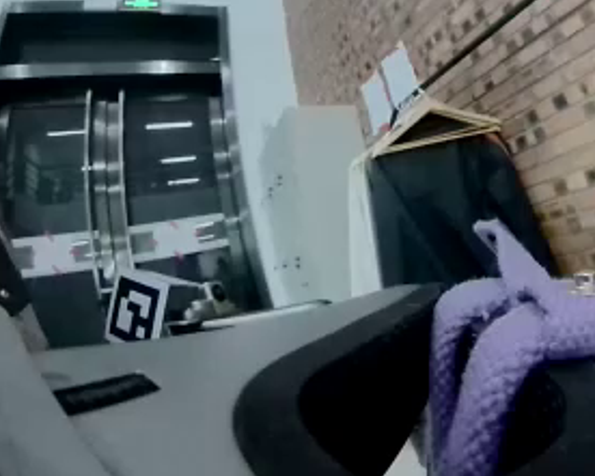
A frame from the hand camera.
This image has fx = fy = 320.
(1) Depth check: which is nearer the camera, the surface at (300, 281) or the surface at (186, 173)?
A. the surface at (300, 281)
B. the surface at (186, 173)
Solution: A
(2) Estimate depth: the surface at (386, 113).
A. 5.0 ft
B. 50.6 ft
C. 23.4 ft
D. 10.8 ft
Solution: A
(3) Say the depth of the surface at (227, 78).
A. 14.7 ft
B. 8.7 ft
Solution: B
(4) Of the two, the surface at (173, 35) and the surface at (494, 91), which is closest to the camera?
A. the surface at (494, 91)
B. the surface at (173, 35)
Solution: A
